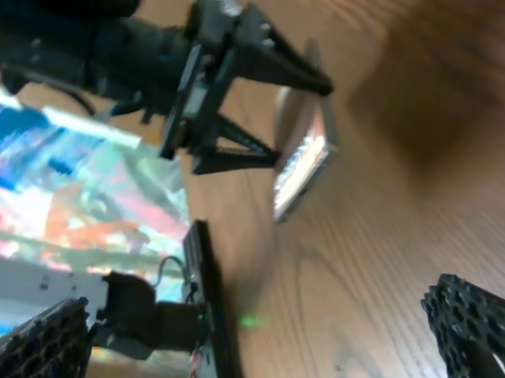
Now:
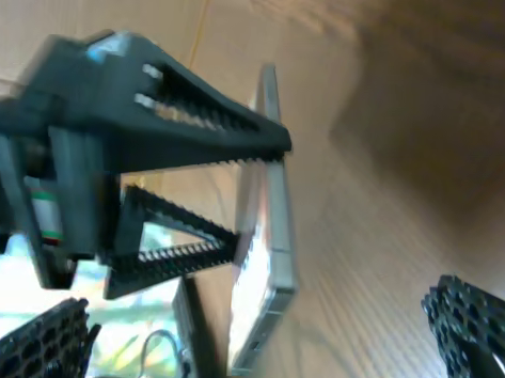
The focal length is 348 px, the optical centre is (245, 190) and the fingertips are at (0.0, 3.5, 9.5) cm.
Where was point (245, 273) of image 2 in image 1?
[295, 160]
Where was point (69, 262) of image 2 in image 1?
[179, 143]
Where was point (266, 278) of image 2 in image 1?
[321, 147]
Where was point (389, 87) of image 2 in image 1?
[402, 75]
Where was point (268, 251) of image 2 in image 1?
[323, 136]
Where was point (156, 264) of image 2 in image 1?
[229, 155]
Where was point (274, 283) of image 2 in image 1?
[328, 148]
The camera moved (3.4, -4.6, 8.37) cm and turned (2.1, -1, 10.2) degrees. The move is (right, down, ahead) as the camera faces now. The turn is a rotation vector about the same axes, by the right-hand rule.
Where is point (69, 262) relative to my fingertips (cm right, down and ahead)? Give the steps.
Match in image 1: (179, 143)
Lens distortion: small
Corrected for the turn = (179, 143) rotated by (-2.1, 1, -10.2) degrees = (179, 168)
Shift in x = 179 - 69 = 110 px
Pixels from centre = 179 - 245 = -66 px
Depth = (focal length * move right - pixels from centre * move ahead) / shift = (348 * 3.4 - (-66) * 8.37) / 110 = (1183.2 - (-552.42)) / 110 = 1735.62 / 110 = 15.8 cm
Right of the camera = (x - centre x) * depth / focal length = (69 - 245) * 15.8 / 348 = -8.0 cm
Down from the camera = (y - centre y) * depth / focal length = (262 - 190) * 15.8 / 348 = 3.3 cm
From the fingertips = (right, down, depth) - fingertips = (-8.0, 3.3, 15.8) - (0.0, 3.5, 9.5) = (-8.0, -0.2, 6.3) cm
Between the fingers? no
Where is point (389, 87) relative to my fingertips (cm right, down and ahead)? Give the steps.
Match in image 1: (402, 75)
Lens distortion: small, but there's too little parallax to triangulate reliably
Depth by eye ≈ 22.1 cm
Right of the camera = (x - centre x) * depth / focal length = (389 - 245) * 22.1 / 348 = 9.1 cm
Down from the camera = (y - centre y) * depth / focal length = (87 - 190) * 22.1 / 348 = -6.5 cm
From the fingertips = (right, down, depth) - fingertips = (9.1, -6.5, 22.1) - (0.0, 3.5, 9.5) = (9.1, -10.0, 12.6) cm
Between the fingers? no
